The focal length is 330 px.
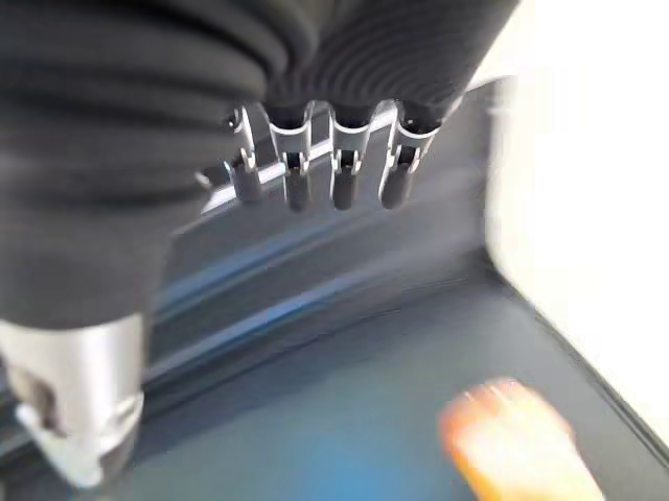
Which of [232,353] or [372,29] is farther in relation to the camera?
[232,353]

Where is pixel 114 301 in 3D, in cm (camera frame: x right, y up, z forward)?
(-5.0, -0.8, 8.1)

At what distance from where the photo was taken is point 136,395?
0.117m

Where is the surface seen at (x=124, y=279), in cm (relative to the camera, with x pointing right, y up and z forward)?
(-4.6, -0.3, 7.9)

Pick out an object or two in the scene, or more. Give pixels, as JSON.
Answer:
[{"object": "blurred orange container", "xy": [512, 439]}]

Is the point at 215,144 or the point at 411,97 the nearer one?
the point at 215,144

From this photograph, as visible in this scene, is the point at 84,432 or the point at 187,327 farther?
the point at 187,327

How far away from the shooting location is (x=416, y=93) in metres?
0.083

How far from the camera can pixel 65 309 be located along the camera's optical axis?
0.251 feet

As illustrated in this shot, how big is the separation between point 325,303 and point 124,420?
76.3cm

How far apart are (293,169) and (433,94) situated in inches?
4.10

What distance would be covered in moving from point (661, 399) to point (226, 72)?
0.920 metres

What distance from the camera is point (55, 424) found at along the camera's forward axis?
10.1 centimetres

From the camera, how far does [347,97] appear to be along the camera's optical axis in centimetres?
8.2

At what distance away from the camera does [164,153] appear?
6.0 centimetres

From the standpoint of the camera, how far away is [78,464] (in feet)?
0.395

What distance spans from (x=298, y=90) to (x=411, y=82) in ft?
0.088

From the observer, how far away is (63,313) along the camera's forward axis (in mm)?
77
